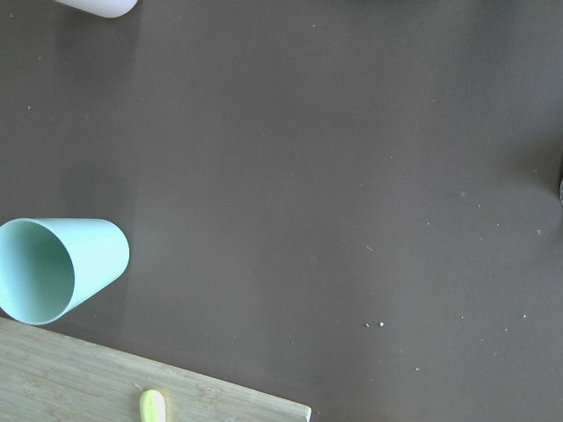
> What's the camera depth reading for the green cup seen at column 62, row 269? Report lengths in cm.
35.2 centimetres
> Report the depth value at the surface at column 288, row 122. Report lengths in cm.
31.9 centimetres
> Work out how far the surface at column 271, row 220 is from the camera's viewpoint. Report lengths in cm.
33.1 centimetres
> How far away from the viewer does the surface at column 249, row 182 sit? Report lengths in cm.
33.1 centimetres
> Is the surface at column 159, row 370 in excess of 20 centimetres from the lens? (Y/N)
Y
> 20 centimetres — is the surface at column 464, row 372 closer than that to the camera? (Y/N)
N
